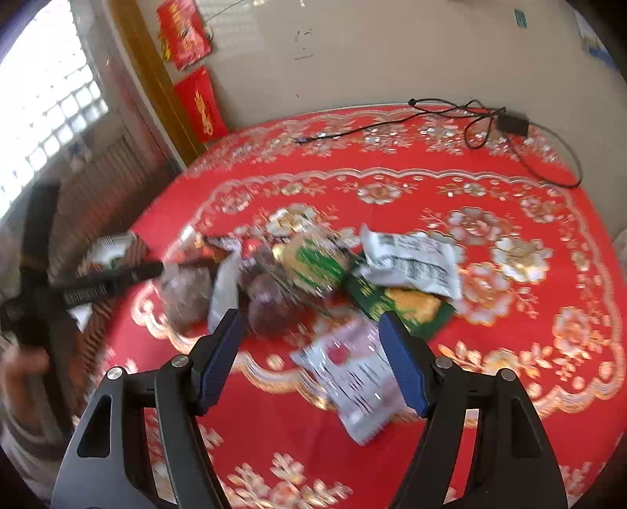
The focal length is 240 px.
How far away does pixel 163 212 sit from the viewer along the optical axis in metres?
0.42

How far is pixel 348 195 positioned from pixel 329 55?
43.1 cm

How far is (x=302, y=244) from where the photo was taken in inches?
7.07

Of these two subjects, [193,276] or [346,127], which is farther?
[346,127]

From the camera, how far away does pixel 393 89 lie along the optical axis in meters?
0.44

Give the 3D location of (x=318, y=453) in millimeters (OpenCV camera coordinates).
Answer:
(5, 129, 119)

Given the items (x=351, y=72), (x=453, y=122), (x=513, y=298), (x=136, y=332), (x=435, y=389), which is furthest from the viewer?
(x=351, y=72)

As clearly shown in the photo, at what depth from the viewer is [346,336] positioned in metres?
0.15

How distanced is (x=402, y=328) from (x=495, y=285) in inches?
4.95

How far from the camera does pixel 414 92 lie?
42.8 cm

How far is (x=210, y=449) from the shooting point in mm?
132

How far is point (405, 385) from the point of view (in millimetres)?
75

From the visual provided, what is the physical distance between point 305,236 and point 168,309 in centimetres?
15.6

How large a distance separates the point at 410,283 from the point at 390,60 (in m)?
0.53

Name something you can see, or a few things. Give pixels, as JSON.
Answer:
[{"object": "window", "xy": [43, 102]}]

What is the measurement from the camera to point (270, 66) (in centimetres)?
48.1

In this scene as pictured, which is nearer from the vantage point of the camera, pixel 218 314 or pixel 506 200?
pixel 218 314

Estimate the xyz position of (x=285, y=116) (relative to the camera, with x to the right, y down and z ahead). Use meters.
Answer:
(-0.069, -0.390, 0.593)
